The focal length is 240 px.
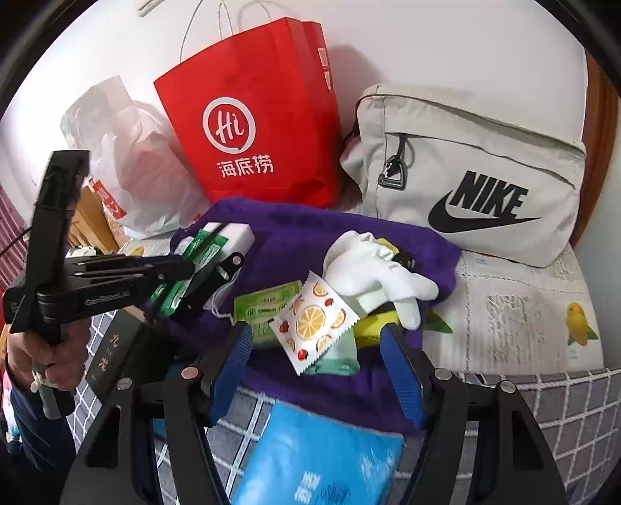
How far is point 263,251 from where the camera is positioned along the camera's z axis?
1.008ft

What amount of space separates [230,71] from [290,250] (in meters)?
0.239

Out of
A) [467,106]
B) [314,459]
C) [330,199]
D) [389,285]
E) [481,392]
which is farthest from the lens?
[330,199]

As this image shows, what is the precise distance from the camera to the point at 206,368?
76 mm

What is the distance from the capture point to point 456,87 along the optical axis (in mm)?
237

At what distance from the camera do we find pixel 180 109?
24.8 centimetres

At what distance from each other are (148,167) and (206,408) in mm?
401

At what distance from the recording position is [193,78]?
207 millimetres

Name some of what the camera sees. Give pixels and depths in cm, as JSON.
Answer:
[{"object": "white plastic bag", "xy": [128, 163], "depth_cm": 27.1}, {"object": "grey Nike bag", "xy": [466, 167], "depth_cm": 19.6}, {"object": "white glove", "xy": [373, 268], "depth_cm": 16.5}, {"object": "purple towel", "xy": [349, 385], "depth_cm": 18.0}, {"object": "red paper bag", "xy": [252, 117], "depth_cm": 24.3}, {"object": "light green packet", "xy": [268, 307], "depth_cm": 22.2}]

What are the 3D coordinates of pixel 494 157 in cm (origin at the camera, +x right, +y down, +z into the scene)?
(18.7, -11.2, 18.0)

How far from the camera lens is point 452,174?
0.672 ft

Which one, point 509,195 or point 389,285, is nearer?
point 389,285

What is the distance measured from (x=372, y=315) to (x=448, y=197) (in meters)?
0.149

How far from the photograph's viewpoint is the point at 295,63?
184 millimetres

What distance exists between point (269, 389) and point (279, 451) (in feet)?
0.177

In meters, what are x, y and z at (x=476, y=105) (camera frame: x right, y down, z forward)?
(0.176, -0.174, 0.174)

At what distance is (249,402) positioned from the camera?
0.618 feet

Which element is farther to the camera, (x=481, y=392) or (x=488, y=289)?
(x=488, y=289)
